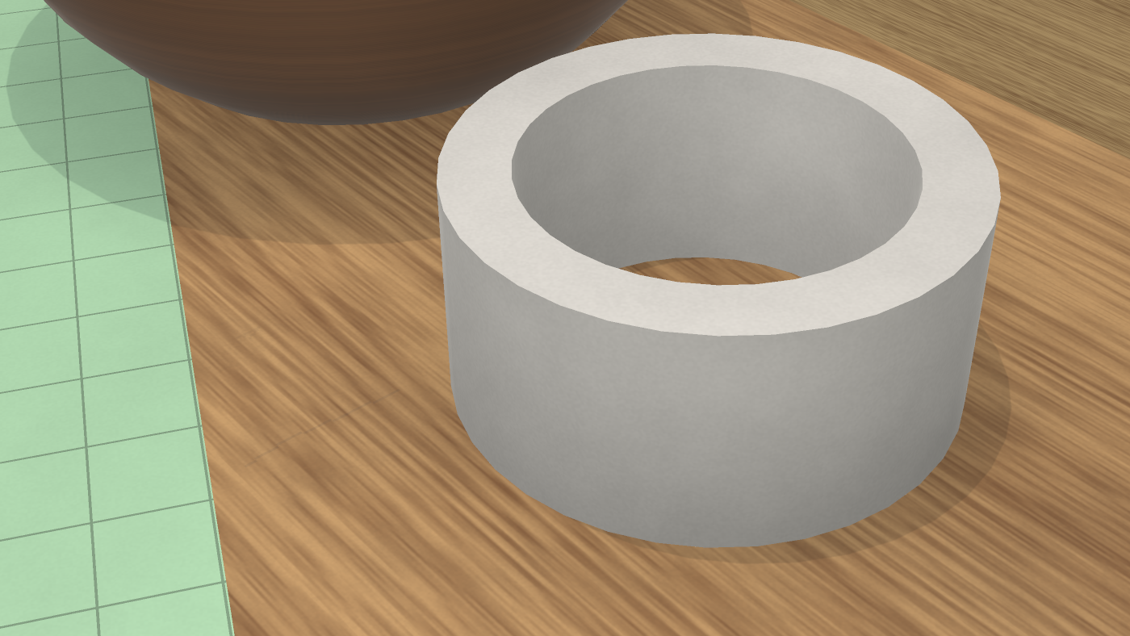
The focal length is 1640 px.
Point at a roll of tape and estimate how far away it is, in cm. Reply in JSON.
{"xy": [707, 364], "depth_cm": 26.8}
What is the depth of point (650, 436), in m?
0.279
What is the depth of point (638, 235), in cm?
35.8
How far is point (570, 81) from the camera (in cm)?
33.0
